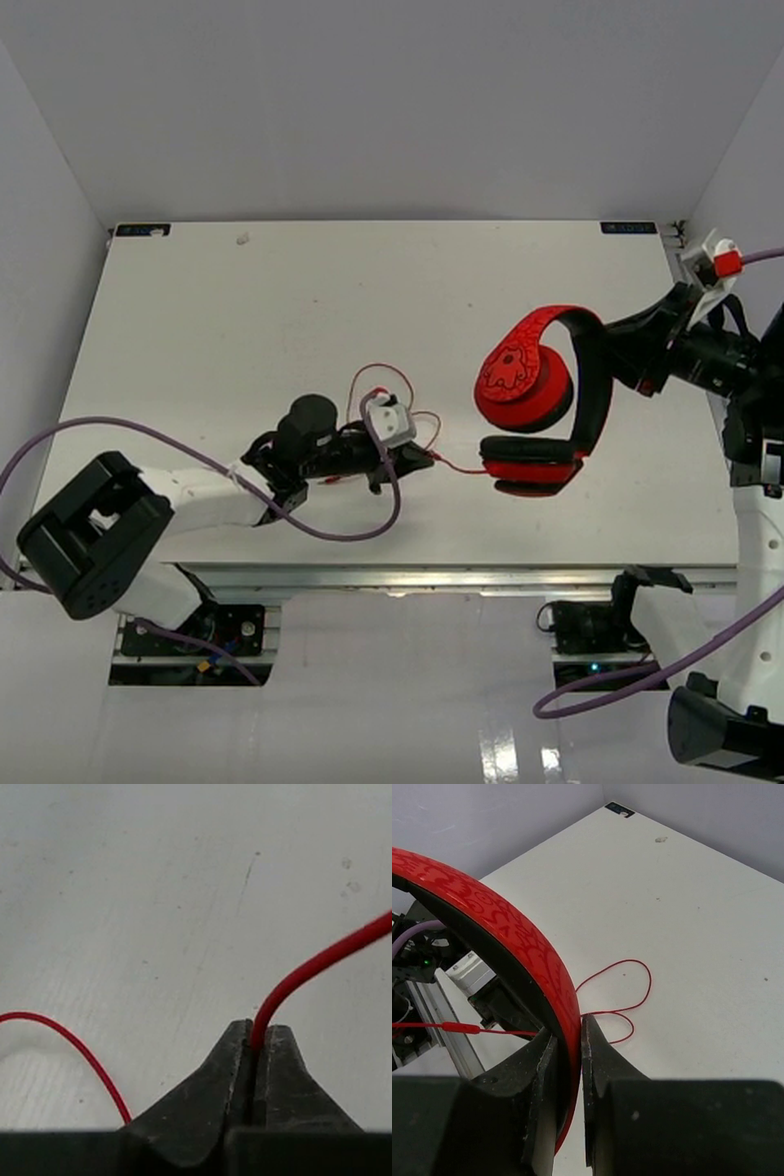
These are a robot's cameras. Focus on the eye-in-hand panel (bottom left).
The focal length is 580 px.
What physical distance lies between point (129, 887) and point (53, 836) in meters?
0.057

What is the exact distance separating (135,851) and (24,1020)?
0.348 ft

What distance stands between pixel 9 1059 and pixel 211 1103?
197mm

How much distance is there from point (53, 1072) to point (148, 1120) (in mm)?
188

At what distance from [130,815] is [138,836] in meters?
0.016

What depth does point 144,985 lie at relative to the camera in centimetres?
28.0

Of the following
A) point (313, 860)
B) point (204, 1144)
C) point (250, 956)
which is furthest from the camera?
point (313, 860)

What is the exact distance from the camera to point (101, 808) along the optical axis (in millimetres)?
333

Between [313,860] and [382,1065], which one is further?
[313,860]

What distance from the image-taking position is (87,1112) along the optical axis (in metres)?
0.255

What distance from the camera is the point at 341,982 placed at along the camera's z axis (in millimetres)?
269

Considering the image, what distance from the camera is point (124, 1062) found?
0.263 m

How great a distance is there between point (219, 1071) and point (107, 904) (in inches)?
8.21

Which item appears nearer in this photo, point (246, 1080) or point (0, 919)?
point (246, 1080)

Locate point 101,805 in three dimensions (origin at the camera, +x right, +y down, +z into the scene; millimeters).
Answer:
(-52, -99, 334)

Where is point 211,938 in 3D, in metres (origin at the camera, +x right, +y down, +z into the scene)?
(0.008, -0.021, 0.288)

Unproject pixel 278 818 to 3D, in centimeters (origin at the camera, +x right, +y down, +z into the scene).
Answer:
(4.6, -9.1, 31.8)

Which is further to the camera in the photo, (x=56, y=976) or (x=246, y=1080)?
(x=56, y=976)

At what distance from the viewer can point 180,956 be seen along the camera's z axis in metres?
0.285

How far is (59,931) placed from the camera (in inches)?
11.75

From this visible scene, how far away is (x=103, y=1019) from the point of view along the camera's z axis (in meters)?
0.274

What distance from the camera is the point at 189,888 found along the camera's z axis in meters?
0.303

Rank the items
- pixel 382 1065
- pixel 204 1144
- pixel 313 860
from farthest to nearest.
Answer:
pixel 313 860, pixel 382 1065, pixel 204 1144
